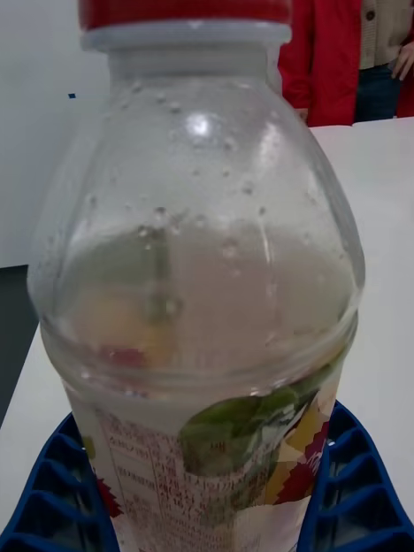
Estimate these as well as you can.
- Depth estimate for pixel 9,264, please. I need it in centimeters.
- 176.7 centimeters.
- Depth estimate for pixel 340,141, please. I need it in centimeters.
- 72.9 centimeters.
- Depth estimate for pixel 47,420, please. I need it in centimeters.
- 19.9 centimeters.
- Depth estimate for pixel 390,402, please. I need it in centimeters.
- 20.4 centimeters.
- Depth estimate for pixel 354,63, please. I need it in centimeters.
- 101.9 centimeters.
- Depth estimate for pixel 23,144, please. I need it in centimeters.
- 143.4 centimeters.
